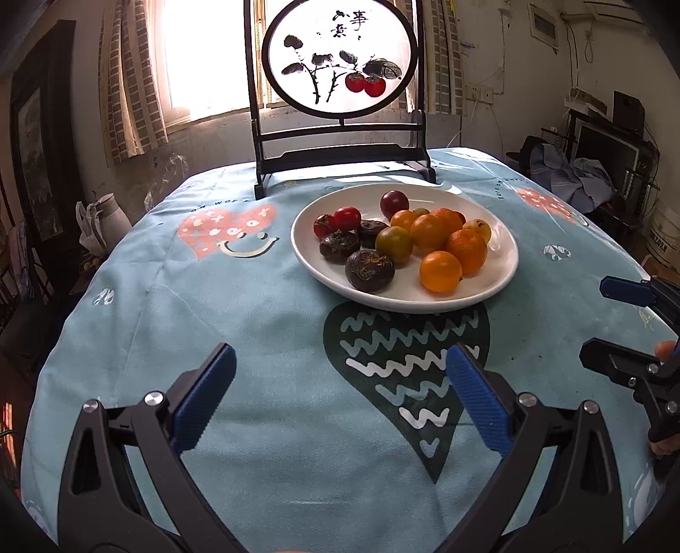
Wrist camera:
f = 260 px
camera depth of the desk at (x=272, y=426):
14.7 cm
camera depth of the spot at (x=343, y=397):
16.5 cm
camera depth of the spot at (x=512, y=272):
20.3 cm
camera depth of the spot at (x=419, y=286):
23.9 cm
